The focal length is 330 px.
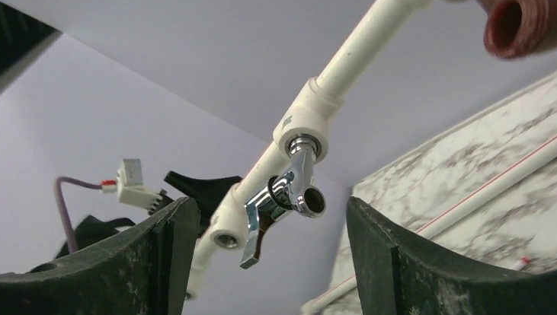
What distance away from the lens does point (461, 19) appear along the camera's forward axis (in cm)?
54.0

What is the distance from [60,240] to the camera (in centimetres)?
70.5

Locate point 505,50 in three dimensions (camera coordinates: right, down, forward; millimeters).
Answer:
(70, -33, 100)

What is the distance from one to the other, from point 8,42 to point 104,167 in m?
2.313

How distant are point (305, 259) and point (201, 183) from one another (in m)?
0.547

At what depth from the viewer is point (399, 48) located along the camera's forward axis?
618 mm

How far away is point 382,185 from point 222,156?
44.4 cm

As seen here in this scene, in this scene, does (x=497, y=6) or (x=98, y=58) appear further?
(x=98, y=58)

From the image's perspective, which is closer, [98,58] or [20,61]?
[98,58]

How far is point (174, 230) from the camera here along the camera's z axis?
11.7 centimetres

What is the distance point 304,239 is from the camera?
943 mm

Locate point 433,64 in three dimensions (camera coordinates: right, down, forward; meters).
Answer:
(0.295, -0.177, 0.622)

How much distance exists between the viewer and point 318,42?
665mm

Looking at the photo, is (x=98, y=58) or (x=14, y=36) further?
(x=14, y=36)

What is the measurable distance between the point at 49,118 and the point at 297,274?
73.4 centimetres

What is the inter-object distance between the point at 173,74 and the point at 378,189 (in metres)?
0.628

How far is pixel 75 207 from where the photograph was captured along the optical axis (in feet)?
2.434

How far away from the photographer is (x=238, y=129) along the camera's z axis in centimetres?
99.4

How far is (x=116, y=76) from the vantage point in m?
0.904

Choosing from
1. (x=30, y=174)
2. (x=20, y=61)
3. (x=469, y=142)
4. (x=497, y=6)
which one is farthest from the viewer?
(x=20, y=61)

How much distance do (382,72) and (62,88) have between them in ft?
2.534

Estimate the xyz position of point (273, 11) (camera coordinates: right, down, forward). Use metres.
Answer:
(-0.010, -0.280, 0.635)

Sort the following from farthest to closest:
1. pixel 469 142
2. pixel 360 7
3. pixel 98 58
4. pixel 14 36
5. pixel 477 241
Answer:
pixel 14 36, pixel 98 58, pixel 469 142, pixel 360 7, pixel 477 241
